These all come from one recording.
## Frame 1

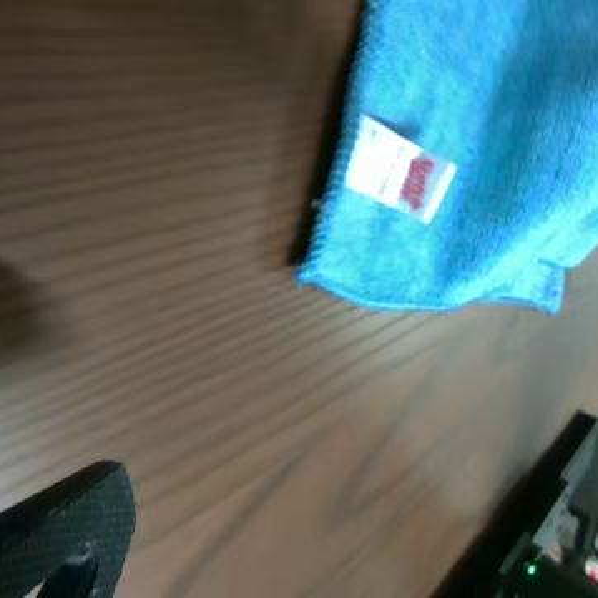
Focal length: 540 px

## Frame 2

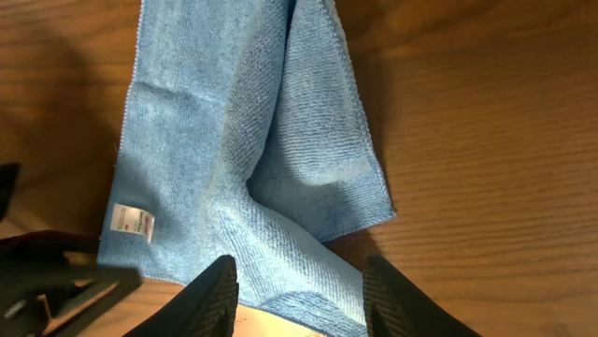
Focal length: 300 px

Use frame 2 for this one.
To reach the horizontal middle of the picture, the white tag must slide right.
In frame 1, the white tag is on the right.
